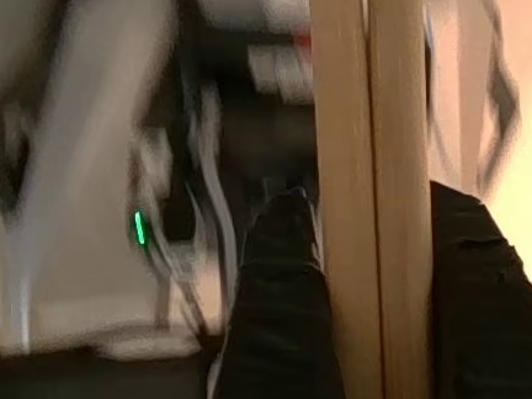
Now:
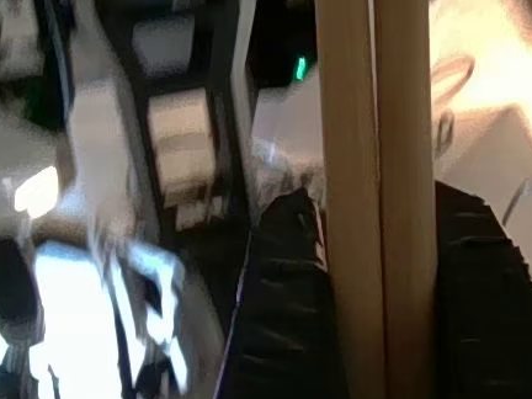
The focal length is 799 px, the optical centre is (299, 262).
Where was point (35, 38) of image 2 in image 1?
[166, 180]
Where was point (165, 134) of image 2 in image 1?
hidden
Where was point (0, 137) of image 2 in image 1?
[119, 261]
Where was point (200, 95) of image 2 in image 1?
hidden
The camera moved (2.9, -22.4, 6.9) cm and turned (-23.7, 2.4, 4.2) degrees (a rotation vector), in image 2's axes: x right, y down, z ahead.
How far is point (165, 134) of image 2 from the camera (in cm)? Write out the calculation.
In image 1: hidden, so can't triangulate
Depth by eye ≈ 75.9 cm
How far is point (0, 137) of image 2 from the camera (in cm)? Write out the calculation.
In image 1: (119, 261)
Lens distortion: small
Corrected for the turn = (119, 261) rotated by (23.7, -2.4, -4.2) degrees = (53, -75)
Shift in y = -75 − 137 = -212 px
Pixels from centre = -75 − 262 = -337 px
Depth = (focal length × move down − pixels from centre × move ahead) ÷ shift = (799 × (-22.4) − (-337) × 6.9) ÷ (-212) = (-17897.6 − (-2325.3)) ÷ (-212) = -15572.3 ÷ (-212) = 73.5 cm
